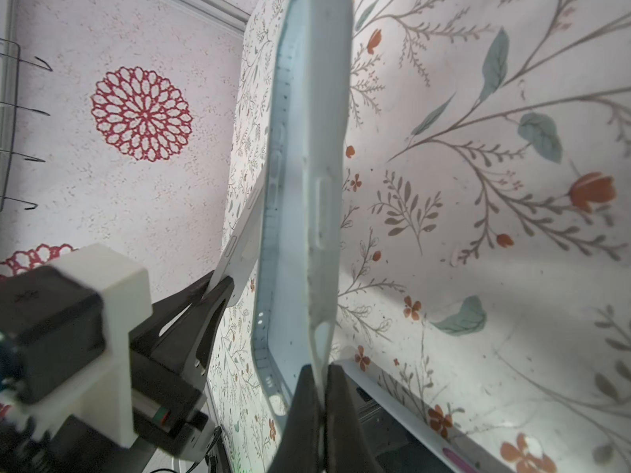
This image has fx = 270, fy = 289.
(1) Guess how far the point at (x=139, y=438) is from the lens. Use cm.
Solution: I'd say 14.0 cm.
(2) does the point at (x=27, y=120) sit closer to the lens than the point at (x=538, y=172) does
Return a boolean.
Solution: false
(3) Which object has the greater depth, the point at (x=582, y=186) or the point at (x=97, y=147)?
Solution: The point at (x=97, y=147) is the farther one.
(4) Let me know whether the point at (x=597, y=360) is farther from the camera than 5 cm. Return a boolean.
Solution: true
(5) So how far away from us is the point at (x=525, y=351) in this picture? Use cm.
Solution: Depth: 10.0 cm.
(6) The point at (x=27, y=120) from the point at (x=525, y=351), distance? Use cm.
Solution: Looks like 71.0 cm.
